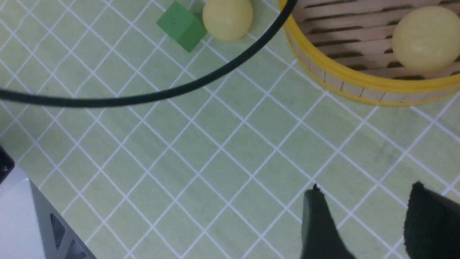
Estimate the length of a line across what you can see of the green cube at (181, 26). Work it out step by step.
Actual size ≈ 3.4 cm
Edge pixels: (172, 38), (192, 14)
Size in pixels = √((192 − 172)² + (38 − 14)²) = 31 px
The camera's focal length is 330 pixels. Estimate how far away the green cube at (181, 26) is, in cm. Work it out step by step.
Depth = focal length × actual size ÷ size in pixels = 330 × 3.4 ÷ 31 = 36.2 cm
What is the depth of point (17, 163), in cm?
42.8
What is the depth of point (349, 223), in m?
0.318
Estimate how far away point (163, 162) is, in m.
0.376
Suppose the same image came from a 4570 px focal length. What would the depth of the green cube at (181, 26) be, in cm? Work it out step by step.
Depth = focal length × actual size ÷ size in pixels = 4570 × 3.4 ÷ 31 = 501.2 cm
